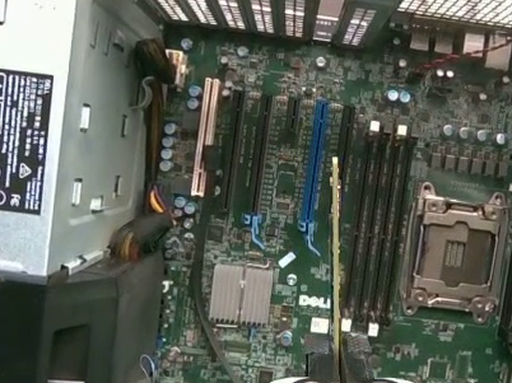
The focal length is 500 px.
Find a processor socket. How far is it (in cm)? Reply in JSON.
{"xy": [456, 241], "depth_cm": 38.2}
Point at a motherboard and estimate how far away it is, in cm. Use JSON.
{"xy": [428, 152], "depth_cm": 38.1}
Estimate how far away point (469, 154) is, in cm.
38.1
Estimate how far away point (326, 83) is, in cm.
37.6
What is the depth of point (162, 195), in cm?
34.8
